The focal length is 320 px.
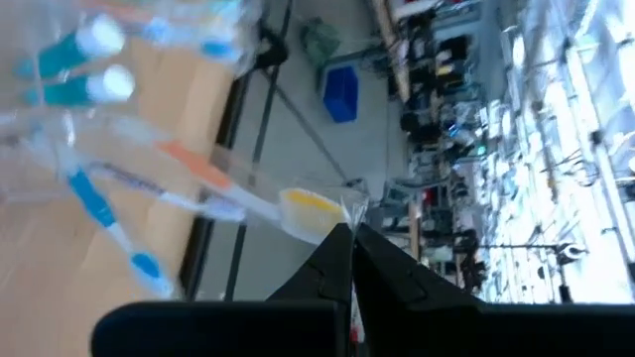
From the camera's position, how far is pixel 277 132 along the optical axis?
2.319 meters

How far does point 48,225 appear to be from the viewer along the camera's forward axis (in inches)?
10.42

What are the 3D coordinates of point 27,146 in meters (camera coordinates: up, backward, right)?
(0.027, -0.253, -0.232)

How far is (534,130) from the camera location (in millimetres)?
4176

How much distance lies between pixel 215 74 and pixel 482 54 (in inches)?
204.09

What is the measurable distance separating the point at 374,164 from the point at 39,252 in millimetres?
4602

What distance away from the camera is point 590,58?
373.3 centimetres

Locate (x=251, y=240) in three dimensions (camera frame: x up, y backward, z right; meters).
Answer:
(-0.359, -1.937, -0.405)

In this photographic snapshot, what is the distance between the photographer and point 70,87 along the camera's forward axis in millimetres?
238

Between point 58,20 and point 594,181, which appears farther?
point 594,181

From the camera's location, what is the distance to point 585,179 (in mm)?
3474

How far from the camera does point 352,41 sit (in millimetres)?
3615

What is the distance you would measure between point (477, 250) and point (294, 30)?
234.9 centimetres

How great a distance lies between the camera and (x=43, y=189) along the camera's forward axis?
26.3cm

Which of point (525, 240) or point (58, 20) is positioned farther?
point (525, 240)

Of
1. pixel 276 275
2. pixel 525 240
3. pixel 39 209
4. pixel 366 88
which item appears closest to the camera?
pixel 39 209

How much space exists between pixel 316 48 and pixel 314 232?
2995 mm
